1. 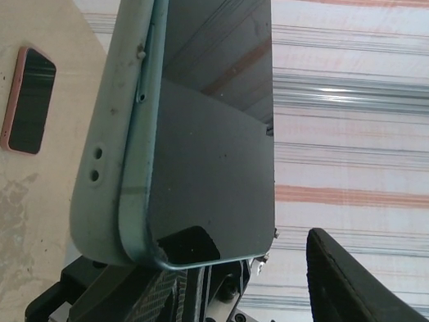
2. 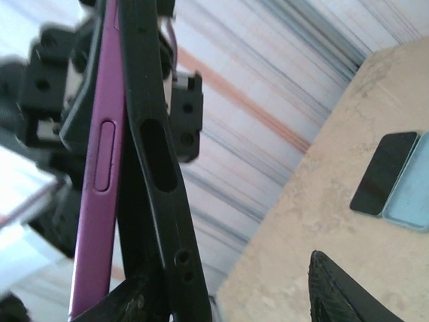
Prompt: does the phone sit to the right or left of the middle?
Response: Right.

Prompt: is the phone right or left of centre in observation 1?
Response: Left.

